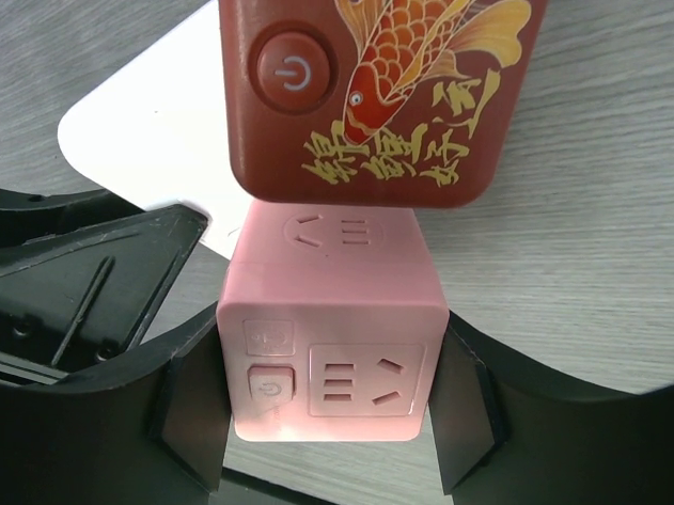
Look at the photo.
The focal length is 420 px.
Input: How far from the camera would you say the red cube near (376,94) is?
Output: 7.8 centimetres
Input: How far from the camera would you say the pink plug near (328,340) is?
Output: 10.6 centimetres
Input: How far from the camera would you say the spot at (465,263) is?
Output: 19.1 centimetres
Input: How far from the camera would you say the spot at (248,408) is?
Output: 11.6 centimetres
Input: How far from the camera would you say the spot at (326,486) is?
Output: 33.0 centimetres
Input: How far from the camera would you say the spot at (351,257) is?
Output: 11.6 centimetres
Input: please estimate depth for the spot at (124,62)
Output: 23.0 centimetres
